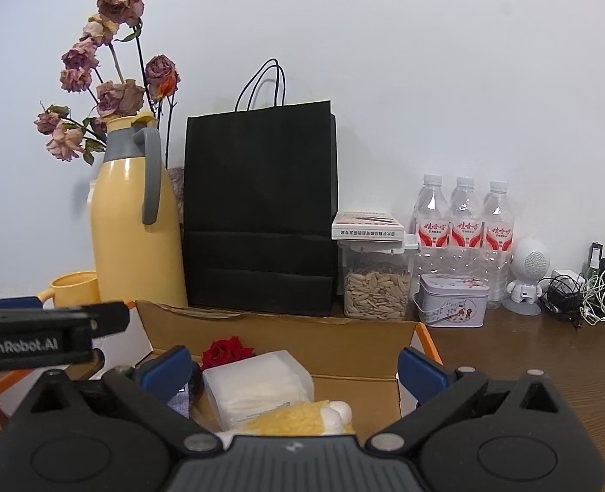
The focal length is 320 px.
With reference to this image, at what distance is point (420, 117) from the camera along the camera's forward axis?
51.1 cm

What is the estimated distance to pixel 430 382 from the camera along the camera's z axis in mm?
98

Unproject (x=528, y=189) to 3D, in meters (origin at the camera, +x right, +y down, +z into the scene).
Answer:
(0.430, -0.118, 0.489)

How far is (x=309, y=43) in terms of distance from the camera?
519mm

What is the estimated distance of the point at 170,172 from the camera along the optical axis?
0.53 m

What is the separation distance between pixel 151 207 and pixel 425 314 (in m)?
0.41

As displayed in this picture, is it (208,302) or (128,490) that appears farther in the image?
(208,302)

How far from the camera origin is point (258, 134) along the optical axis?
0.47m

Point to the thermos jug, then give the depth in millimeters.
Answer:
(133, 230), 377 millimeters

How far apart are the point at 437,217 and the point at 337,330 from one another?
309 millimetres

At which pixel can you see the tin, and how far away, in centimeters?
(453, 301), 42.5 centimeters

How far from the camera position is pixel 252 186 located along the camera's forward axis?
485 mm

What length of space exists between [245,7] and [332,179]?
442 mm

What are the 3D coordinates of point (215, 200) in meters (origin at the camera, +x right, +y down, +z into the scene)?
(-0.142, -0.076, 0.503)

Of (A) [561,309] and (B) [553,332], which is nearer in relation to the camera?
(B) [553,332]

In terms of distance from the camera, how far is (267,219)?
0.49 m

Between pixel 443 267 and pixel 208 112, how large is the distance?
1.727 feet

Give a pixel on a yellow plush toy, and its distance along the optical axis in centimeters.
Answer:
(299, 419), 14.4 centimeters

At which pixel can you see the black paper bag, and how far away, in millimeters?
(259, 205), 486 millimeters

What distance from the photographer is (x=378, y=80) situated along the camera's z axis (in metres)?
0.51

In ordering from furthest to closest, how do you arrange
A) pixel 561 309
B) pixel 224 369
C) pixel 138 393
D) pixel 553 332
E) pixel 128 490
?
1. pixel 561 309
2. pixel 553 332
3. pixel 224 369
4. pixel 138 393
5. pixel 128 490
